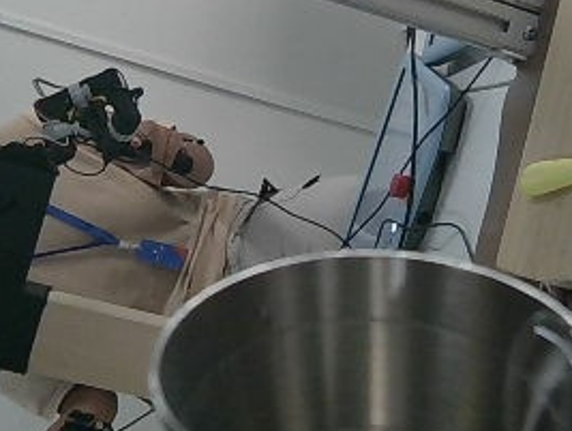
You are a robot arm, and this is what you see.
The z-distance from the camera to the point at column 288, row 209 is 158 centimeters.
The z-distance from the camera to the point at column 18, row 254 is 125 centimeters.
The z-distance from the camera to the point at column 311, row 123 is 267 centimeters.
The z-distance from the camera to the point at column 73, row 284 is 175 centimeters.
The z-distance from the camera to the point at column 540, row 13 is 69 centimeters.
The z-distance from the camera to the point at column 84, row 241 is 176 centimeters.
